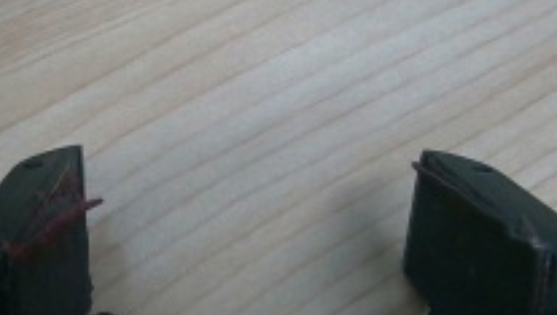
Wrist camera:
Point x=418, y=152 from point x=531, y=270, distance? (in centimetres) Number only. 5.4
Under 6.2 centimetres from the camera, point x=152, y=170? nope
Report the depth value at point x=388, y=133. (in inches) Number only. 4.9
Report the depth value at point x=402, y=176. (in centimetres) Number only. 11.9
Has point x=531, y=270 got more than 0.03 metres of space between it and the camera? yep
